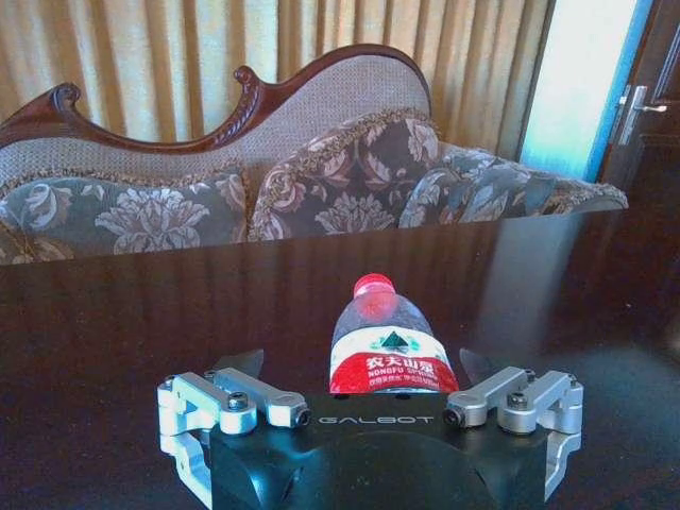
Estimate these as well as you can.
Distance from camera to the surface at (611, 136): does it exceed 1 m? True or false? True
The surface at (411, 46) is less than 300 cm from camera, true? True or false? True
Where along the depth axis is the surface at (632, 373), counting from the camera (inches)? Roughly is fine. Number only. 12
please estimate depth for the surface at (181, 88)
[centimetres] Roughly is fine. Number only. 188
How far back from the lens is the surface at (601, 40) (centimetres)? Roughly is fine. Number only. 181
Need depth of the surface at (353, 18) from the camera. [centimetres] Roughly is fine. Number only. 208
